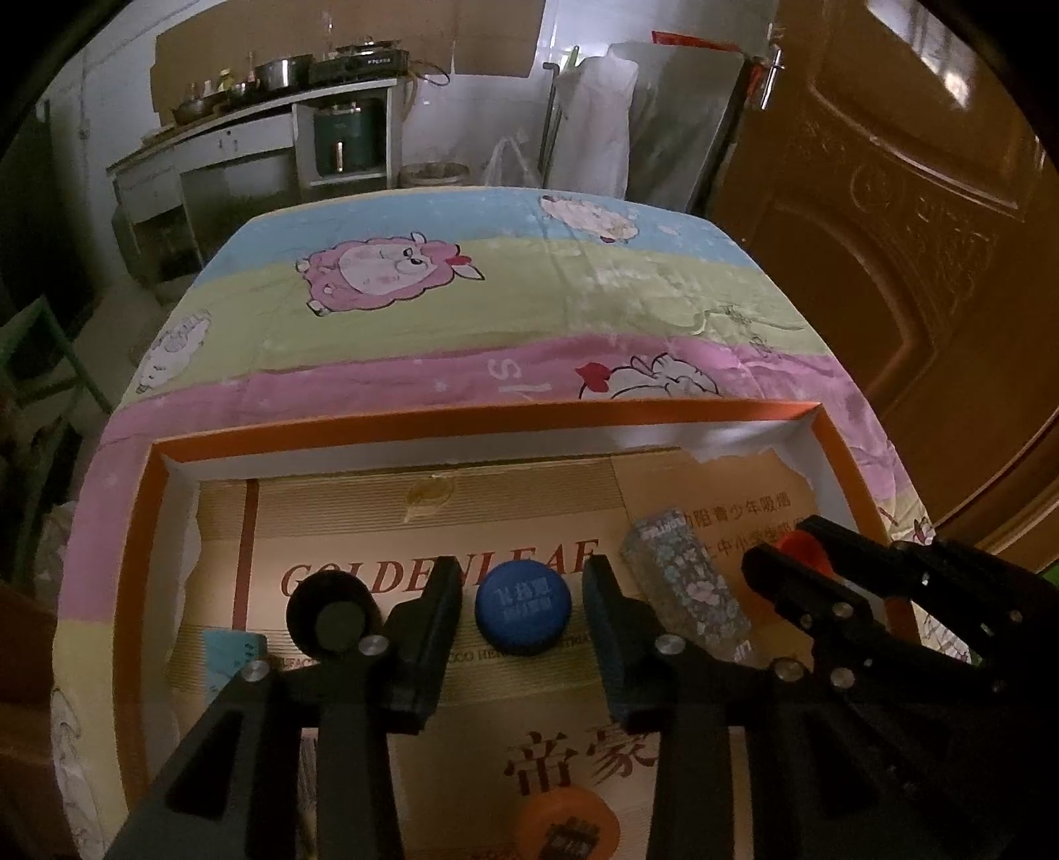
### If the photo is flipped horizontally, on which side of the blue bottle cap @ column 523, row 607 would the black cap @ column 331, row 619 appear: left or right?
right

### Which way in the image would the blue bottle cap @ column 523, row 607 need to slide to cover the black cap @ column 331, row 619, left or right?
left

### From the point of view of a person staring straight into this camera, is the teal card @ column 229, row 655 toward their left or right?
right

